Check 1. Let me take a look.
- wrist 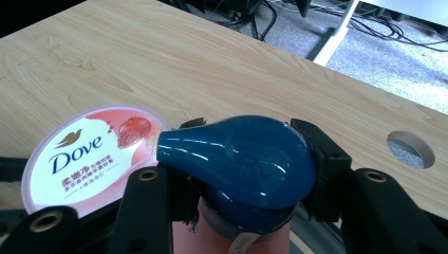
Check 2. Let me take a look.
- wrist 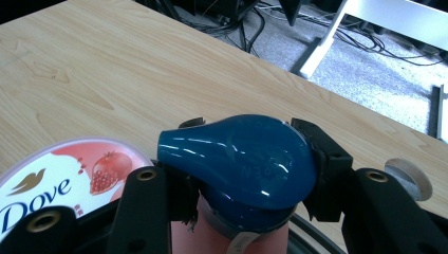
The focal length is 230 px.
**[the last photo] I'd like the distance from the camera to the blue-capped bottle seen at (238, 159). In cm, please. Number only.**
7.5

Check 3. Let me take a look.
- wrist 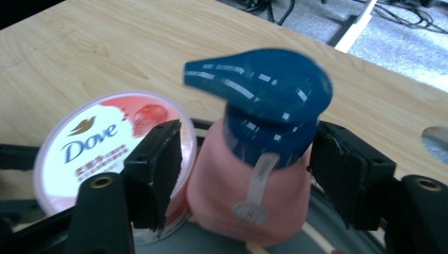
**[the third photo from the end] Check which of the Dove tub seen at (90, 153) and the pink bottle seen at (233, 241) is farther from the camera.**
Dove tub

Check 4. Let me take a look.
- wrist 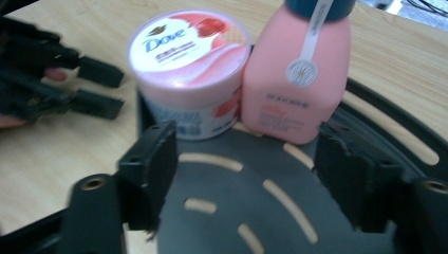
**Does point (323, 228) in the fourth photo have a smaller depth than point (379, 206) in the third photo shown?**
No

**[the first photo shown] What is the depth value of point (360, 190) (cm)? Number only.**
6.5

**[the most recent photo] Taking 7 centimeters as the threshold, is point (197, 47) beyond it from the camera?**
Yes

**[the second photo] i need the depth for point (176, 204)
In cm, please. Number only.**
8.1

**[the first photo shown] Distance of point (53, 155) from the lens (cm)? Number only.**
15.2

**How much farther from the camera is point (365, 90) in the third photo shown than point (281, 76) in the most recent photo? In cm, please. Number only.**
13.3

